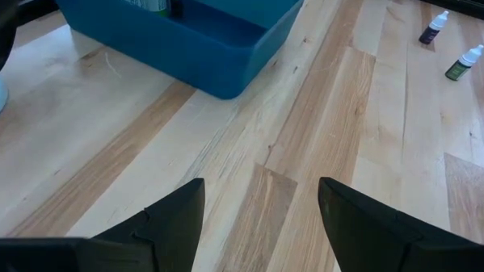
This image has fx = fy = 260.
1. Does the bottle at (460, 67) lie closer than 20 centimetres to the tips of the claw? (Y/N)
N
